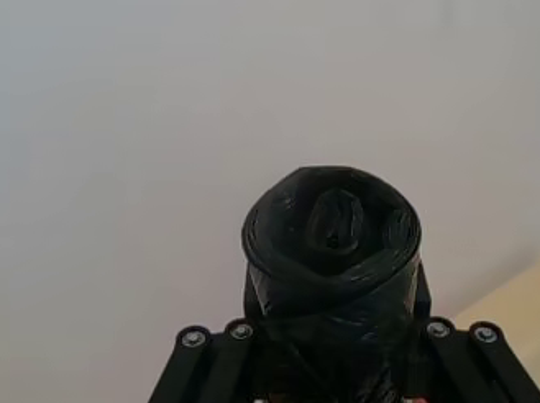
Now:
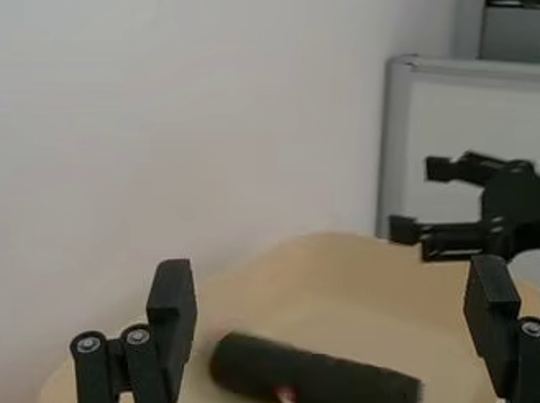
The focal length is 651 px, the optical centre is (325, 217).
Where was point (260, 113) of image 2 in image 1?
[537, 130]
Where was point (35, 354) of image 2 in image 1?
hidden
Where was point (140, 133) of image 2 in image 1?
[442, 162]
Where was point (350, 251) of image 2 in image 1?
out of view
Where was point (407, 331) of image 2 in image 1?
out of view
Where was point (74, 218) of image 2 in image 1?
hidden
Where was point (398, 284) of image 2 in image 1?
out of view
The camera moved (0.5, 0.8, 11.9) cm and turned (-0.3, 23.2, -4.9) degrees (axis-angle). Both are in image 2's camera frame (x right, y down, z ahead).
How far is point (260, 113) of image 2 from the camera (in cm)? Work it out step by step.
Match in image 1: (537, 130)
Lens distortion: small
Corrected for the turn = (537, 130) rotated by (0.3, -23.2, 4.9) degrees = (273, 137)
Disparity in y = 137 − 113 = 24 px
Pixels from centre = 137 − 217 = -80 px
Depth = (focal length × move down − pixels from centre × move ahead) ÷ disparity = (651 × 0.8 − (-80) × 11.9) ÷ 24 = (520.8 − (-952)) ÷ 24 = 1472.8 ÷ 24 = 61.4 cm
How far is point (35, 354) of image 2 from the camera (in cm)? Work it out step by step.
Match in image 1: hidden, so can't triangulate
Depth ≈ 45.2 cm
